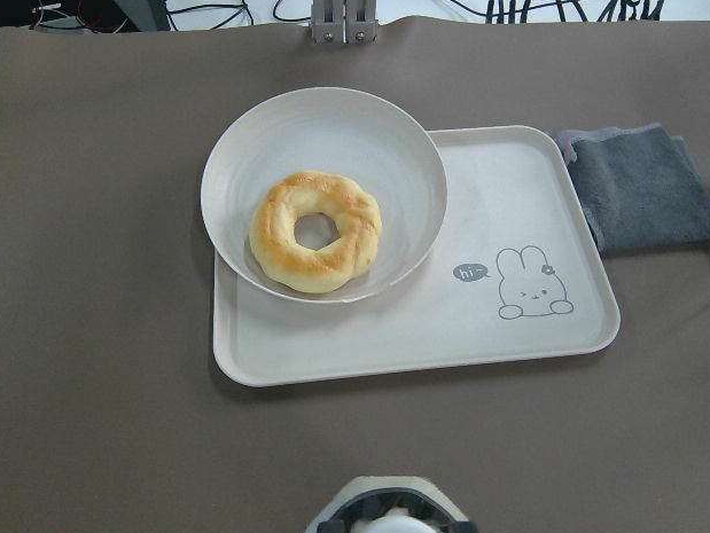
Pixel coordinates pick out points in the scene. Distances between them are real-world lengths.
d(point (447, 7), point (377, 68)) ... 11.5 inches.
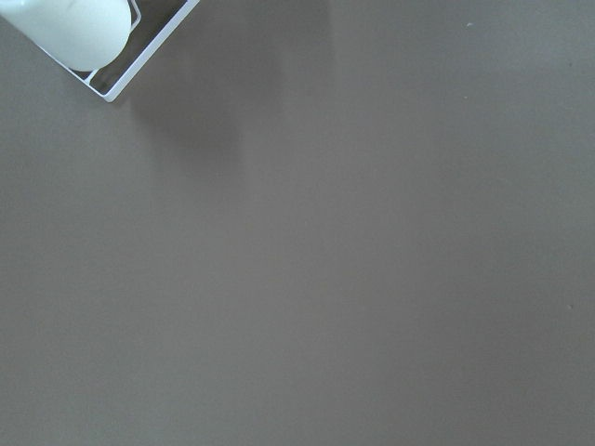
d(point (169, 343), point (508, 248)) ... 13.2 inches.
